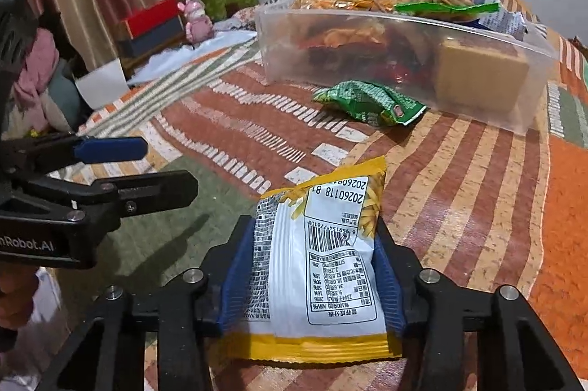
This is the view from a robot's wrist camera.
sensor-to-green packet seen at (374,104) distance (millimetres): 177
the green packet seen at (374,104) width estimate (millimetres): 29
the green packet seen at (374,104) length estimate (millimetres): 64
